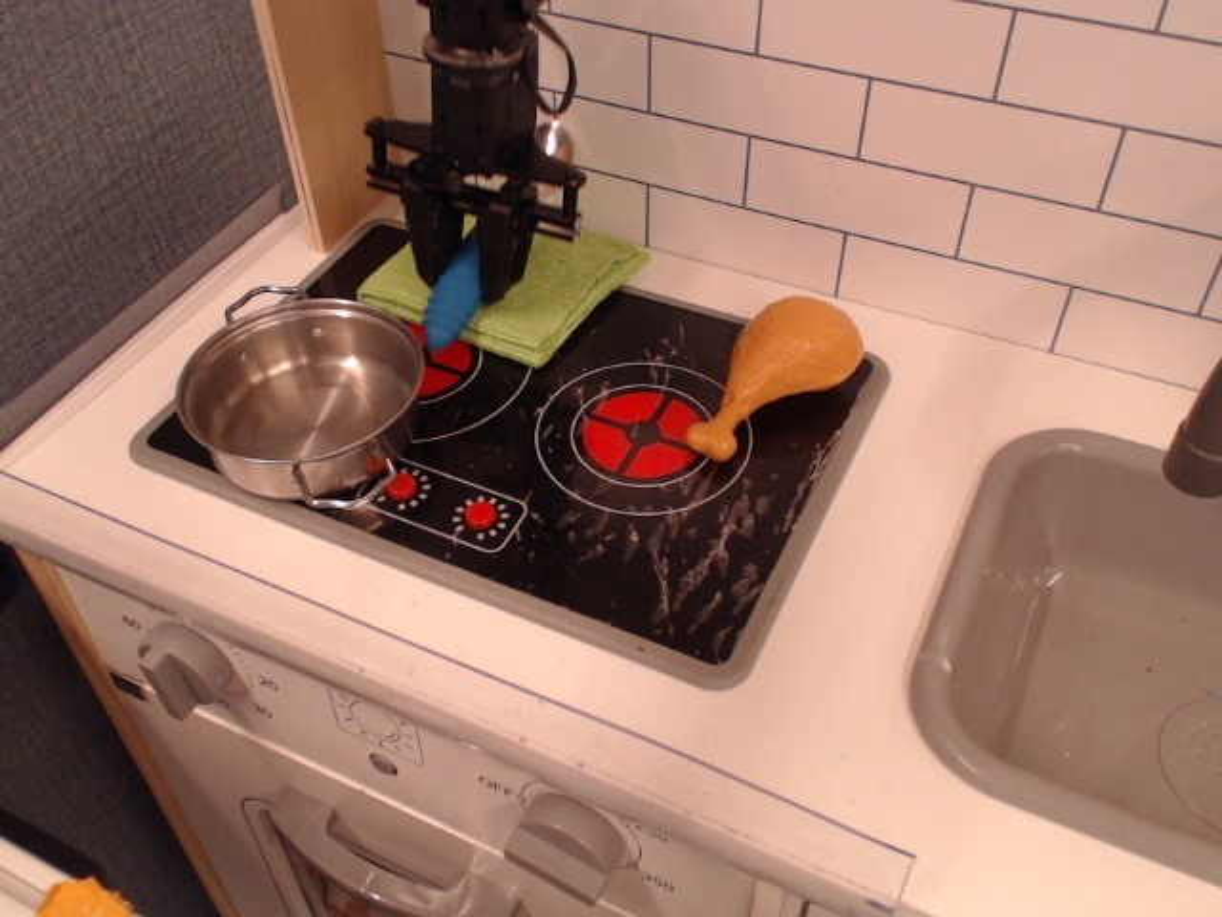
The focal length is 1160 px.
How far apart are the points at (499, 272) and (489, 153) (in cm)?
5.3
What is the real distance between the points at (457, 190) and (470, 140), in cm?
3.0
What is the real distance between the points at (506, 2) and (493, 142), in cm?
5.5
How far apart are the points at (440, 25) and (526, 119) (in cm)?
6.2
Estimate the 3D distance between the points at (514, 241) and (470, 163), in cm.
3.7
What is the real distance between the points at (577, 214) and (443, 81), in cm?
7.7
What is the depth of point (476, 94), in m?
0.469
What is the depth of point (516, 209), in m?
0.491
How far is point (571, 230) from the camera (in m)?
0.496
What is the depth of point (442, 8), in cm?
45.1
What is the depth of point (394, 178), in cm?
51.6
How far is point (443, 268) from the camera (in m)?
0.538
